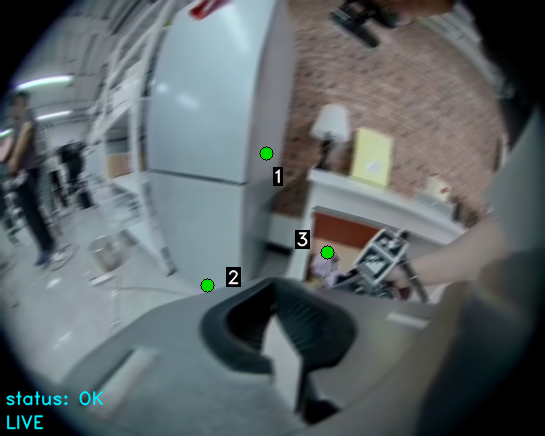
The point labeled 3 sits 350 millimetres from the camera.
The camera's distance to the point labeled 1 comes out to 475 millimetres.
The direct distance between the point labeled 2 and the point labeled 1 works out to 764 millimetres.
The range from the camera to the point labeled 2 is 652 millimetres.
